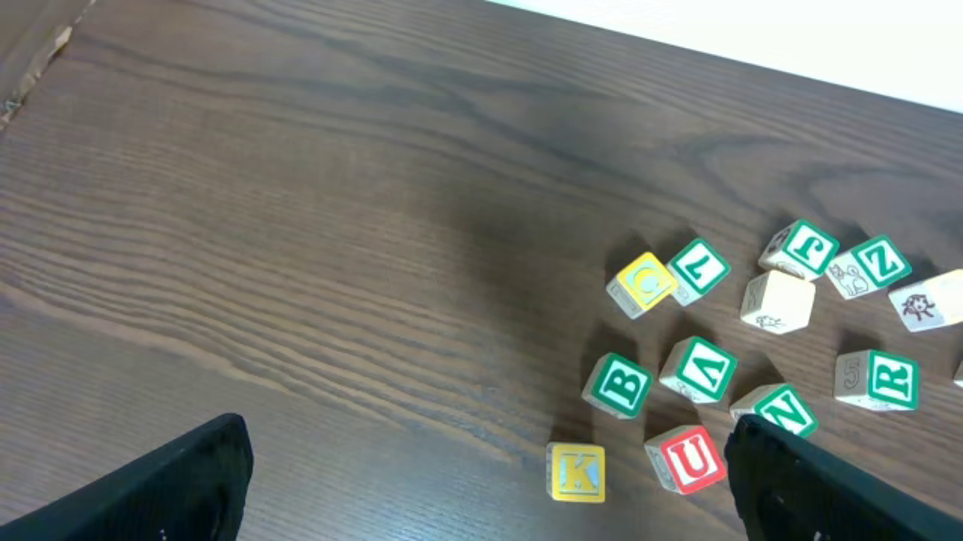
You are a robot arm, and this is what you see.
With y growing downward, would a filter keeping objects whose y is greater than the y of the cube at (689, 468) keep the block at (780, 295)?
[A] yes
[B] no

[B] no

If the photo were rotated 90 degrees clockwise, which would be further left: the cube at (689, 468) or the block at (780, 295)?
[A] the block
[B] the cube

[B] the cube

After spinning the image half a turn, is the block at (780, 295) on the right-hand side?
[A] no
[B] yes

[A] no

